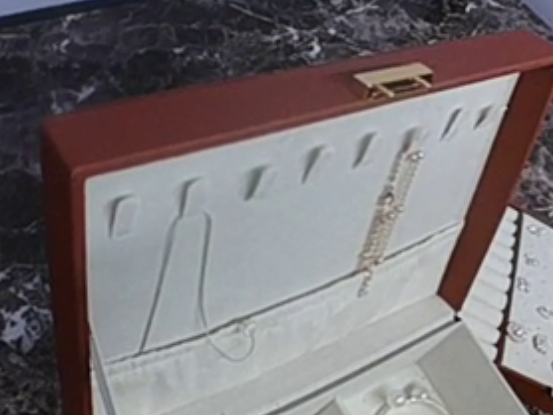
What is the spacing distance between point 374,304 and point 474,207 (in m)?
0.075

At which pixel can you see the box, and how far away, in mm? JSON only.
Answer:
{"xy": [62, 290], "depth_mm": 208}

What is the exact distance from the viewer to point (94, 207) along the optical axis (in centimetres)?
20.2

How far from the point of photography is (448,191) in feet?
1.092

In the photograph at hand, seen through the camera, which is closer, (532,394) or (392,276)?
(392,276)

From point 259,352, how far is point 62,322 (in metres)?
0.115

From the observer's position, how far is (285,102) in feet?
0.706

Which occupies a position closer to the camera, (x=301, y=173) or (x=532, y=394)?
(x=301, y=173)

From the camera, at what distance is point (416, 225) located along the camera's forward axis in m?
0.335

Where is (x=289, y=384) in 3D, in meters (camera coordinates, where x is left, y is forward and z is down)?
(-0.007, 0.333, 0.088)

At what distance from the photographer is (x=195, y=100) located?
0.206 meters

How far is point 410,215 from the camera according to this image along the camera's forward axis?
32.3cm

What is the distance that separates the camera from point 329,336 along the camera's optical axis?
344 mm

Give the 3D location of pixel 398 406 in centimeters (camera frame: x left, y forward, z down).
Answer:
(-7.5, 40.4, 12.3)

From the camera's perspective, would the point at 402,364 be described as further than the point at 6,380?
Yes

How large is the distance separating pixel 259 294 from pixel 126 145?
0.398 feet

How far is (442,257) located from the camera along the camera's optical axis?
0.374 metres

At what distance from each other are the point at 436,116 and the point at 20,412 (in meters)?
0.258
